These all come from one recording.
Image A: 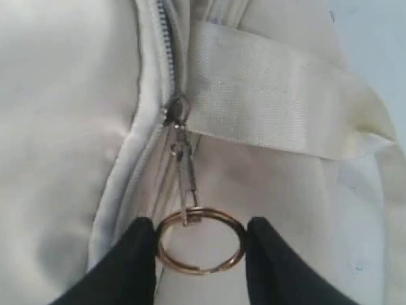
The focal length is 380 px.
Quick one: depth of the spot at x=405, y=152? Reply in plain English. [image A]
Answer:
22.3cm, roughly.
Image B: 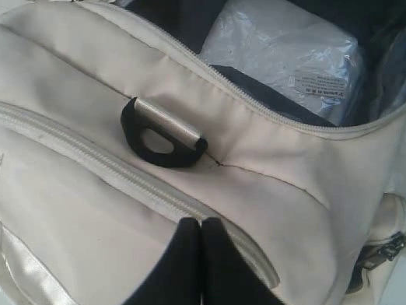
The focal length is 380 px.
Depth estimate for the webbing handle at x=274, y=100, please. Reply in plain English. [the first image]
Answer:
Approximately 13.9cm.
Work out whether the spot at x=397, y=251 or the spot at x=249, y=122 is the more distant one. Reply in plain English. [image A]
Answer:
The farther one is the spot at x=397, y=251.
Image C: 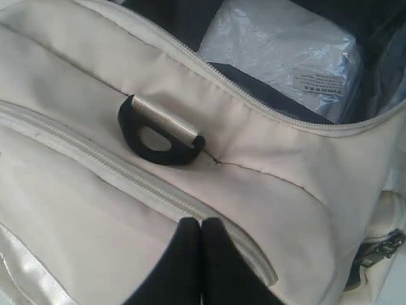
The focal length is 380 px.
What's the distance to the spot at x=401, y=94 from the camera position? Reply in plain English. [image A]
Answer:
The depth is 22.7cm.
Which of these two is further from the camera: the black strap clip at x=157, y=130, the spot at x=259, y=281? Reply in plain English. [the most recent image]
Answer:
The black strap clip at x=157, y=130 is more distant.
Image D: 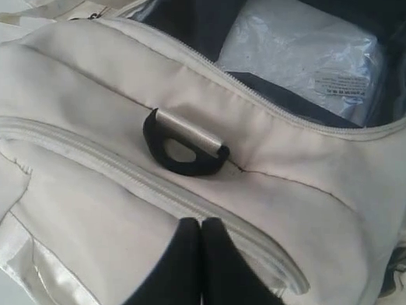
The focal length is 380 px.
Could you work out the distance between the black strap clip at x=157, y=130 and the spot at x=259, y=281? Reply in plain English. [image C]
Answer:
Roughly 12.7cm.
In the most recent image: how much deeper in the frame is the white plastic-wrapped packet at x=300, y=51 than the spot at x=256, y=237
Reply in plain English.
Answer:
24.8cm farther.
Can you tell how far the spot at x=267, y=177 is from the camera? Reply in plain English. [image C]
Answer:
19.4cm.
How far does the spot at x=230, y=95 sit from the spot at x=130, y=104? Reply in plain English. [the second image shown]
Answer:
roughly 5.3cm
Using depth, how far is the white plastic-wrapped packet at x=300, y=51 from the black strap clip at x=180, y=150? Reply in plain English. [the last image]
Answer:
Somewhere around 27.8cm.
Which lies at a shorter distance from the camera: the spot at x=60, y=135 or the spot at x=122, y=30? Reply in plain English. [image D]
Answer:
Should be the spot at x=60, y=135.
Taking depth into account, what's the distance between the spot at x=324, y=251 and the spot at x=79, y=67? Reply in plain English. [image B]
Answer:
About 15.6cm apart.
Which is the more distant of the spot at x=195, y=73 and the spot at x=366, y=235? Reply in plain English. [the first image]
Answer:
My answer is the spot at x=366, y=235.
